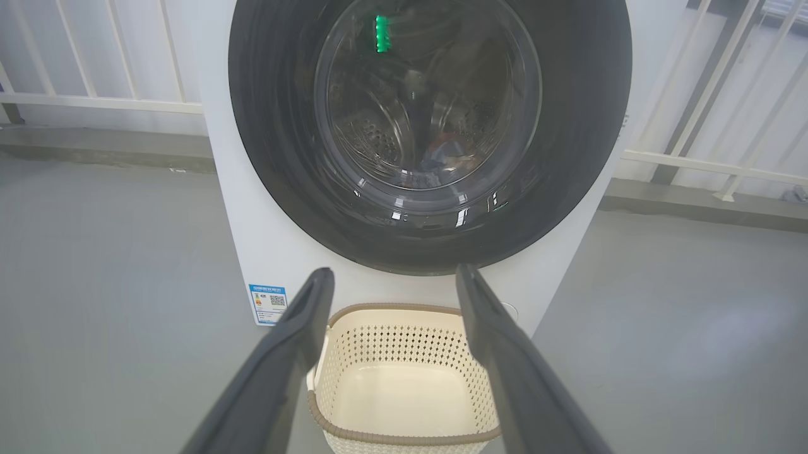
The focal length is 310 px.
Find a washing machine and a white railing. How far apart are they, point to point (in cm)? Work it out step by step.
Washing machine: at (421, 120), depth ≈ 45.2 cm
White railing: at (178, 104), depth ≈ 97.9 cm
Offset across the image ≈ 80.6 cm
Depth offset = 97.9 - 45.2 = 52.7 cm
Distance = sqrt(offset across the image^2 + depth offset^2) = sqrt(80.6^2 + 52.7^2) = 96.3 cm
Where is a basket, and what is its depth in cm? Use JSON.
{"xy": [396, 382], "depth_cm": 56.2}
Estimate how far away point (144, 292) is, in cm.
66.7
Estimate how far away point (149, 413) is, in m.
0.468
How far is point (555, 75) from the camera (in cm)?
36.2
